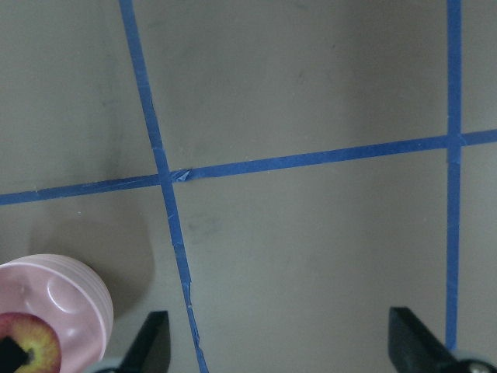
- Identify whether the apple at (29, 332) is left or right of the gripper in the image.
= left
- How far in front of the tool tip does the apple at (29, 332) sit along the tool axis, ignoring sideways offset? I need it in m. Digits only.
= 0.111
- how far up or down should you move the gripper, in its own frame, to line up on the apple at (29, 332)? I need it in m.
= 0.067 down
